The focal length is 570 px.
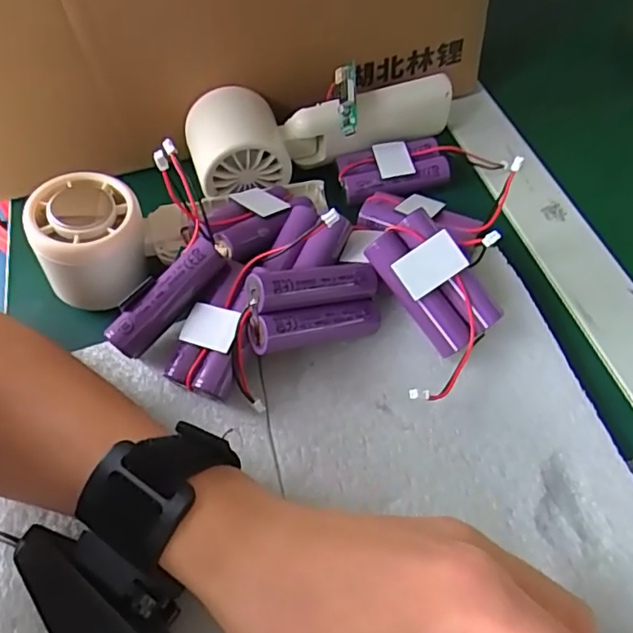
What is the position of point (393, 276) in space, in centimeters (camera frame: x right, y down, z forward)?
(3.7, -1.9, 26.8)

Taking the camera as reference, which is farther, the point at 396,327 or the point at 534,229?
the point at 534,229

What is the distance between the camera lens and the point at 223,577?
174mm

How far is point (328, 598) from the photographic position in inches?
6.48

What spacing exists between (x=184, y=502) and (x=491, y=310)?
0.540ft

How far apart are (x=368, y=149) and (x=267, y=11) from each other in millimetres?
98

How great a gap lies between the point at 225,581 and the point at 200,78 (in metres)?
0.270

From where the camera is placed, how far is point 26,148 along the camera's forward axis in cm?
34.2

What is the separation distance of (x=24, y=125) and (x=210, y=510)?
263mm

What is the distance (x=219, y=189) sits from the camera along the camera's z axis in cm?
33.5

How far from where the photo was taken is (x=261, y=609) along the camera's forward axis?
169 millimetres

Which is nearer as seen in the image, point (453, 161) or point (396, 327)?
point (396, 327)

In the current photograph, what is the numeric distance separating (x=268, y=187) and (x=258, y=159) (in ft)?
0.060

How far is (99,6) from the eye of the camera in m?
0.277

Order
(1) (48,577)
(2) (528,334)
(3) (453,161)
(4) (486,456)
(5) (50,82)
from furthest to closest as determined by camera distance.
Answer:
1. (3) (453,161)
2. (5) (50,82)
3. (2) (528,334)
4. (4) (486,456)
5. (1) (48,577)

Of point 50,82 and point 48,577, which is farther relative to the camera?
point 50,82

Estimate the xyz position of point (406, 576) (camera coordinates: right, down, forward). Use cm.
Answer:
(2.6, 7.5, 16.3)

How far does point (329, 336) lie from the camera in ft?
0.906

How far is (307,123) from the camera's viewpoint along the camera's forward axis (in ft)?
1.124

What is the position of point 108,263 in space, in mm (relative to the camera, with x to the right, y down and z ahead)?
(-104, -27, 283)

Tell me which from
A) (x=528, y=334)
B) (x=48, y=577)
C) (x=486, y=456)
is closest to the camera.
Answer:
(x=48, y=577)

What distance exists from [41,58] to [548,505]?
0.329 meters

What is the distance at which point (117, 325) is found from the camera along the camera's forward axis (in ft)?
0.864
